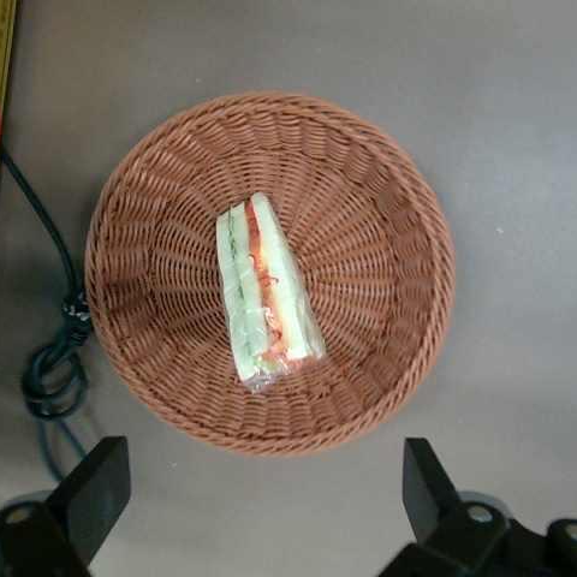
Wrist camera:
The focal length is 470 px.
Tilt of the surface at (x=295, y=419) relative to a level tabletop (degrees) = 60 degrees
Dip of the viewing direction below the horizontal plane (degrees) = 77 degrees
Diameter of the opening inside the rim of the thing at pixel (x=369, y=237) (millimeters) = 273 mm
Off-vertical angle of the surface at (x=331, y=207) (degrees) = 81 degrees
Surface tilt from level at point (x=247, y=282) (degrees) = 45 degrees
